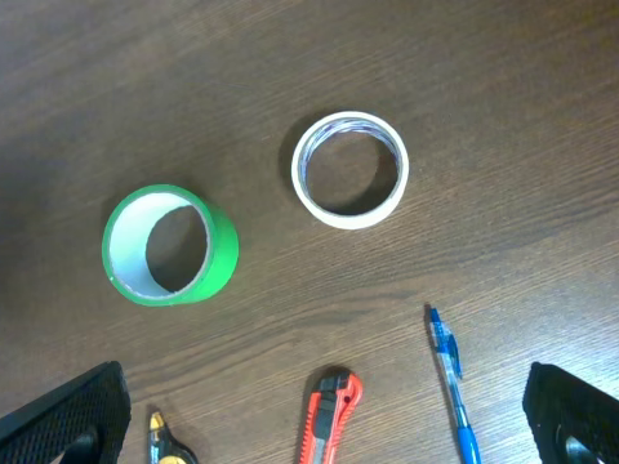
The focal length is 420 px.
Question: Which should a helper touch first if told to work through the objects from right to left in this photo, the red box cutter or the green tape roll near (155, 200)?
Answer: The red box cutter

Question: Splitting the picture with one vertical line so the red box cutter and the green tape roll near (155, 200) land on different sides, which side gets the green tape roll near (155, 200): right or left?
Answer: Left

